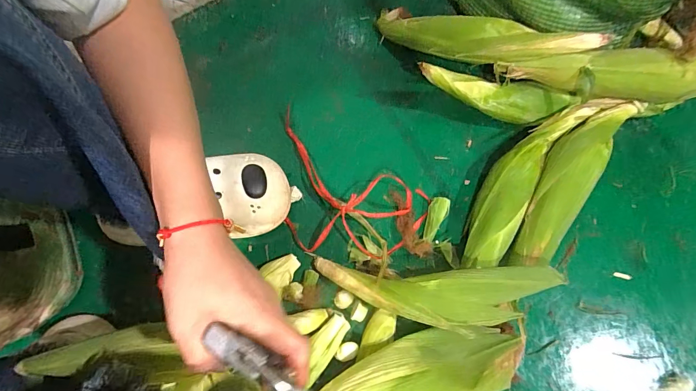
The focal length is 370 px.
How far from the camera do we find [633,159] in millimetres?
545

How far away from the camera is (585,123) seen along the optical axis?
493 millimetres

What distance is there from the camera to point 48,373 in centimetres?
32.8

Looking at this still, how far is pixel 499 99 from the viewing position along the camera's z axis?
1.709ft

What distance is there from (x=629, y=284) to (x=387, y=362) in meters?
0.352

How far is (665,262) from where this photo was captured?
50.5 cm

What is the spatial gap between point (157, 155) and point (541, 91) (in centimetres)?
49.6

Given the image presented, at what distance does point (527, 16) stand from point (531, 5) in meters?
0.016

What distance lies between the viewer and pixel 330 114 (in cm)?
58.2

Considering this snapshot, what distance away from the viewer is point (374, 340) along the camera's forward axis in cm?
45.0

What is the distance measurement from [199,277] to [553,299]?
1.488 ft

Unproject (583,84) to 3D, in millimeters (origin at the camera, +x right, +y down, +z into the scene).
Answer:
(311, -147, 484)

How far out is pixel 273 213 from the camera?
48.1 cm

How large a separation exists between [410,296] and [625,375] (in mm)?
298

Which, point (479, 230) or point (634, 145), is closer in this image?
point (479, 230)

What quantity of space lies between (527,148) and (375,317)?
30.5 centimetres

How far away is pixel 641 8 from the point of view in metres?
0.471

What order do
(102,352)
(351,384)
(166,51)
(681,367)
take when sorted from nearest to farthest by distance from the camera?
(166,51) < (102,352) < (351,384) < (681,367)

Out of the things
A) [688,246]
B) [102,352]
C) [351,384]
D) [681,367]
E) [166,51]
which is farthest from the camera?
[688,246]

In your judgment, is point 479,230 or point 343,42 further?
point 343,42

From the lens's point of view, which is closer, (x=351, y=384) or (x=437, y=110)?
(x=351, y=384)

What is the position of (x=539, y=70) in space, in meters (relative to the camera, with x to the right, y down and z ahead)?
(0.258, -0.169, 0.492)

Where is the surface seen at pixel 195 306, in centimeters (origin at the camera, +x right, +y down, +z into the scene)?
(-10.2, 7.4, 24.4)
